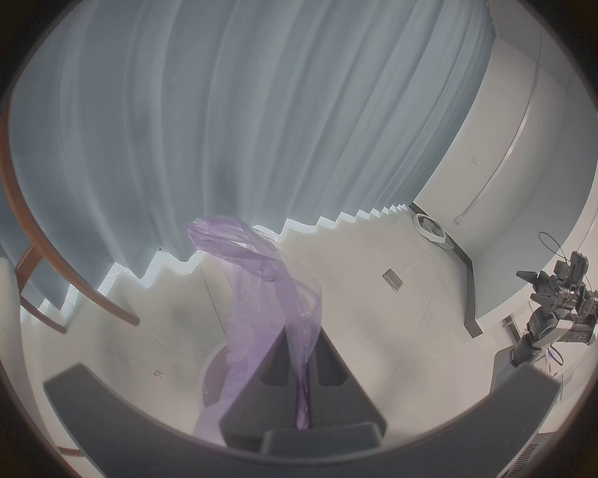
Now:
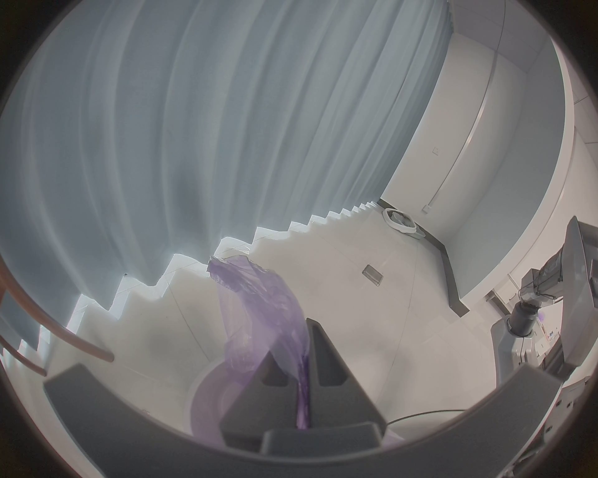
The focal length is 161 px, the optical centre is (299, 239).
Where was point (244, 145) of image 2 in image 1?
[281, 141]
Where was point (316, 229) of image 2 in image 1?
[344, 227]
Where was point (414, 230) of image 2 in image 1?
[443, 240]
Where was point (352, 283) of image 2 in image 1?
[370, 285]
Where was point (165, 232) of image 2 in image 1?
[201, 216]
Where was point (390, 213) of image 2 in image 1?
[420, 219]
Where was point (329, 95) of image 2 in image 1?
[368, 97]
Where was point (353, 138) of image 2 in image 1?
[389, 140]
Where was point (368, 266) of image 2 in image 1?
[390, 270]
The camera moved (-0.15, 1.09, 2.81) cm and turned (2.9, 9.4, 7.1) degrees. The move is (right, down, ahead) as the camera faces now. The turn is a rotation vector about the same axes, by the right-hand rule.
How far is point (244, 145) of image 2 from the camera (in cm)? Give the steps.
Same point in image 1: (281, 141)
Lens distortion: too large to triangulate
Depth ≈ 44.5 cm
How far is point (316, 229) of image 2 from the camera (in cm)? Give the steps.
Same point in image 1: (344, 227)
Lens distortion: small
With the camera's turn undone = (344, 227) rotated by (-2.9, -9.4, -7.1) degrees = (315, 232)
Shift in y = 232 − 229 = 3 px, too small to triangulate
Depth ≈ 102.3 cm
